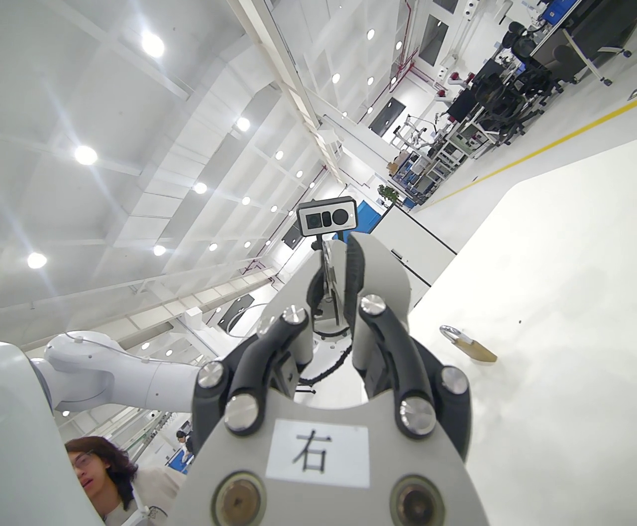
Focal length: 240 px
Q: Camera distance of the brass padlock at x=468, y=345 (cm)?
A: 28.0
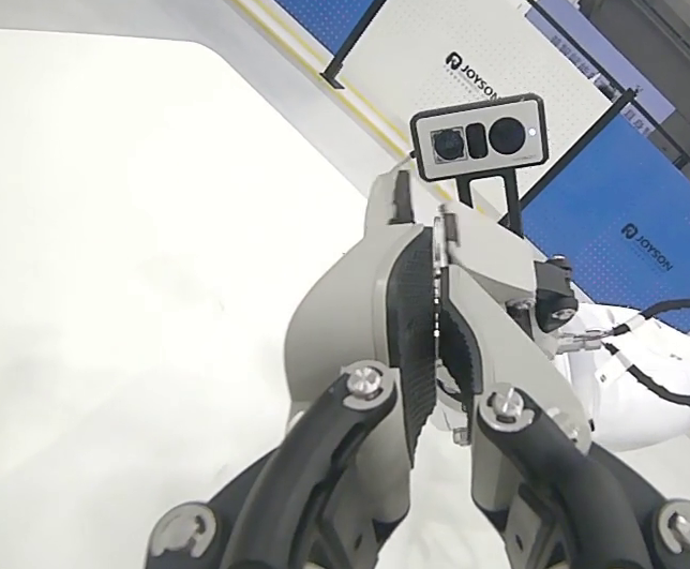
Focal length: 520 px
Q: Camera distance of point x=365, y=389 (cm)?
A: 8.8
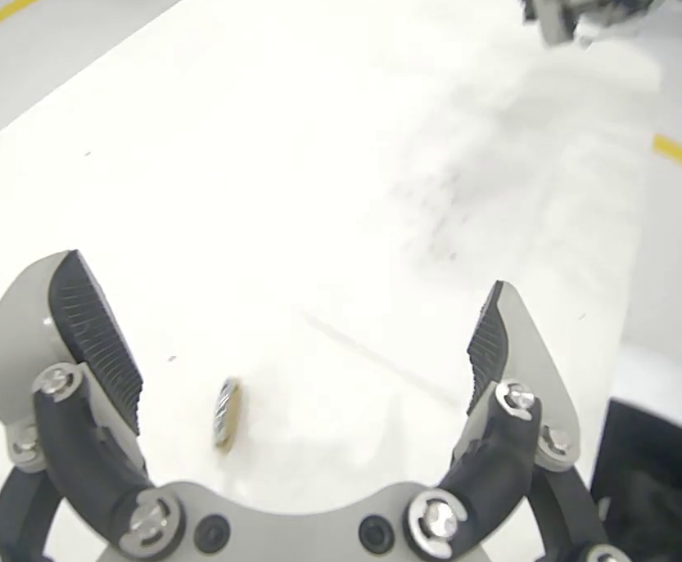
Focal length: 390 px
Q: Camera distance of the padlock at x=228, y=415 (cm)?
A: 24.0
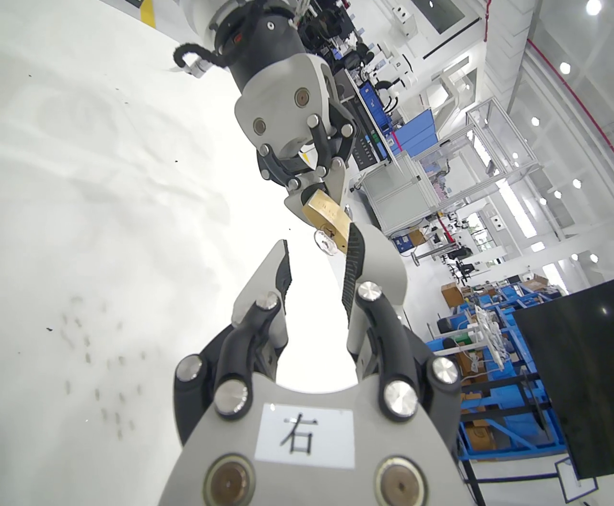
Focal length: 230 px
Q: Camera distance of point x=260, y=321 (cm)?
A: 8.1
